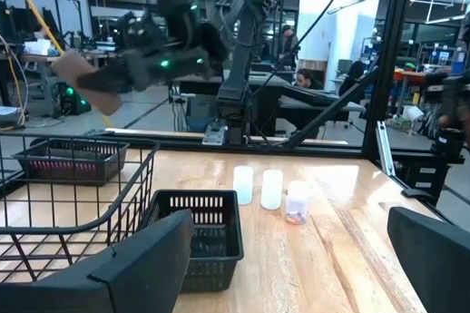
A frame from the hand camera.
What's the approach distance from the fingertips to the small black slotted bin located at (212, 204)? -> It's 0.281 meters.
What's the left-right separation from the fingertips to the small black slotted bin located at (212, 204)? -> About 0.086 meters left, I think.
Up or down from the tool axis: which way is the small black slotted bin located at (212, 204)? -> The gripper should go down.
